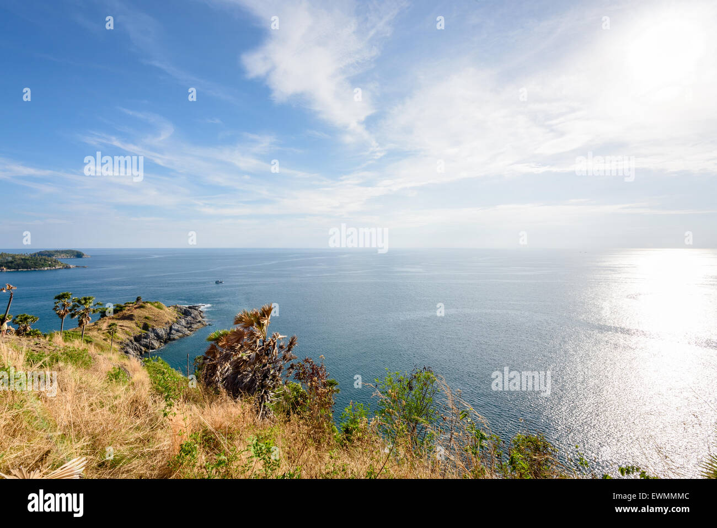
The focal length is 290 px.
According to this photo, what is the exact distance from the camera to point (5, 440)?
12.8 feet

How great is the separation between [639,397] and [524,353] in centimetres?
1259

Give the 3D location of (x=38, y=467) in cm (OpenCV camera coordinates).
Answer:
(-428, 272, 382)

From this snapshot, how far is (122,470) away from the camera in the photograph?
425 cm

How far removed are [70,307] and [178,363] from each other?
46.4 ft

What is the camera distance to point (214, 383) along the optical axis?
12.5 metres

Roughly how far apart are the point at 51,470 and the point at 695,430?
4517cm

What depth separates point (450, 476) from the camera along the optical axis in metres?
5.49

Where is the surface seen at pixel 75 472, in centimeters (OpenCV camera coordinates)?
(-235, 173, 237)

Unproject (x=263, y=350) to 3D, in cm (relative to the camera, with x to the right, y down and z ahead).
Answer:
(-387, 350, 1161)

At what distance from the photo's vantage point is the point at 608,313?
6688 centimetres

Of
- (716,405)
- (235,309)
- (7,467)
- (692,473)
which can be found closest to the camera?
(7,467)

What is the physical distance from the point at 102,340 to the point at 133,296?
152 feet

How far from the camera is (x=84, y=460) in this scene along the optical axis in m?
3.22

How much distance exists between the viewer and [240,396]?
11.0 metres

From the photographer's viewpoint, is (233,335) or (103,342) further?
(103,342)

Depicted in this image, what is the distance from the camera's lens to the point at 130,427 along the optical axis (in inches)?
202

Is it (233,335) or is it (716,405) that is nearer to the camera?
(233,335)

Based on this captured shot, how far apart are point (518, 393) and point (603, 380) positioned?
1389cm

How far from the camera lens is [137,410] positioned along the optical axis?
605 centimetres

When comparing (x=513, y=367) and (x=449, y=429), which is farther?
(x=513, y=367)

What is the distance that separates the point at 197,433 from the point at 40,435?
2170mm
